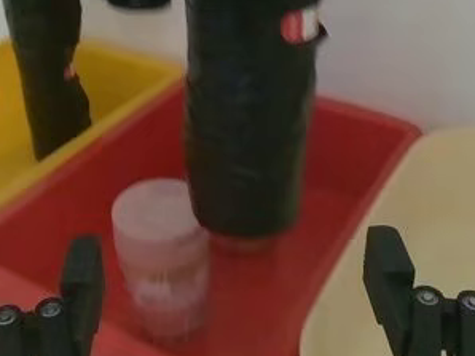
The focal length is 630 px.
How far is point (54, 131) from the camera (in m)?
0.48
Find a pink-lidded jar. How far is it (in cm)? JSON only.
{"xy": [160, 238], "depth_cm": 30.4}
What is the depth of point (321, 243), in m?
0.41
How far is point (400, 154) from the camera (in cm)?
38.5
